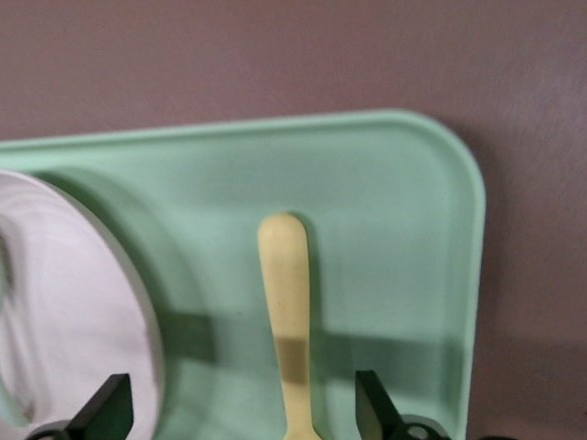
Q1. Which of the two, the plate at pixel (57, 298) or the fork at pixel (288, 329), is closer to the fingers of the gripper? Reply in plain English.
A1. The nearer one: the fork.

